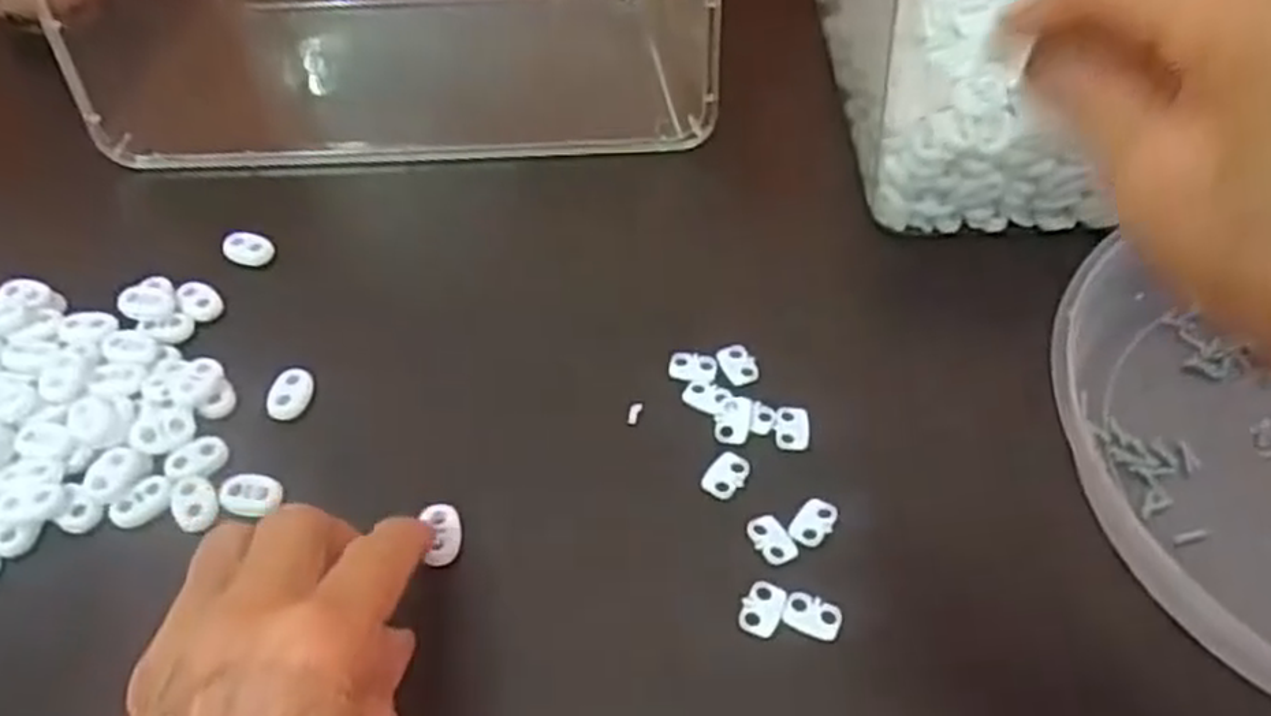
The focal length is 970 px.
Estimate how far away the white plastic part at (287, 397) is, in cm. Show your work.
Edge pixels: (290, 368), (290, 421)
Actual size ~ 2.1 cm
Size in pixels = 421 - 368 = 53 px
Distance from the camera = focal length * actual size / size in pixels = 970 * 2.1 / 53 = 38.4 cm
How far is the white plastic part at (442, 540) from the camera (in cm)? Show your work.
Edge pixels: (438, 503), (445, 566)
Actual size ~ 2.2 cm
Size in pixels = sqrt((445 - 438)**2 + (566 - 503)**2) = 63 px
Distance from the camera = focal length * actual size / size in pixels = 970 * 2.2 / 63 = 33.9 cm
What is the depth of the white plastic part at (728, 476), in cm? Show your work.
Edge pixels: (740, 455), (712, 496)
Actual size ~ 1.8 cm
Size in pixels = sqrt((740 - 712)**2 + (496 - 455)**2) = 50 px
Distance from the camera = focal length * actual size / size in pixels = 970 * 1.8 / 50 = 34.9 cm
